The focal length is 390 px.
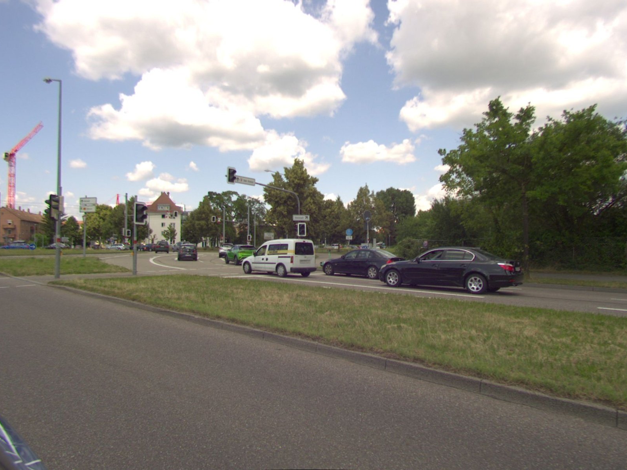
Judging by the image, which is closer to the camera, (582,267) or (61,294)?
(61,294)

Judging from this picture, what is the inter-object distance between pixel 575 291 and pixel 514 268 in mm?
4428

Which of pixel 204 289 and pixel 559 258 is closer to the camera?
pixel 204 289

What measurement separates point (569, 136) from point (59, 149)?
2367 cm

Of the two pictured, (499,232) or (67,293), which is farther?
(499,232)

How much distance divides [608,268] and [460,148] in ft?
30.3

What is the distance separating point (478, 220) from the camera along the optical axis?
2301cm

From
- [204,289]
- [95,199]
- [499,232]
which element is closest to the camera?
[204,289]

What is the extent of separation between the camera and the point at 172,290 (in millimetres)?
10606

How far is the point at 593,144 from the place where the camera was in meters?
15.0

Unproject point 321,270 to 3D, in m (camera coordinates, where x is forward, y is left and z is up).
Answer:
(17.57, -0.35, -1.53)

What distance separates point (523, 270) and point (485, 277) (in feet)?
3.54

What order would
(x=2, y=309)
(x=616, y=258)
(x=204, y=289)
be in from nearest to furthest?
(x=2, y=309) < (x=204, y=289) < (x=616, y=258)

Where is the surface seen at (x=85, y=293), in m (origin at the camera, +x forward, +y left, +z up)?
(10.16, 5.94, -1.48)

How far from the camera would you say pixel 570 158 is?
635 inches

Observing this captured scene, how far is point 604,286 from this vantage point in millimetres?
14446

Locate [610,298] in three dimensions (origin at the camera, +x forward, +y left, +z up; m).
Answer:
(11.69, -8.84, -1.83)

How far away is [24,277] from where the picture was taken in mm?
16198

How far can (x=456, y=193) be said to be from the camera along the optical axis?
2374cm

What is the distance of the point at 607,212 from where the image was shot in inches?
821

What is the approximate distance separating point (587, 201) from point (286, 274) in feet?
49.1

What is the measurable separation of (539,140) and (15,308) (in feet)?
65.4

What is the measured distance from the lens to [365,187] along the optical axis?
172 feet
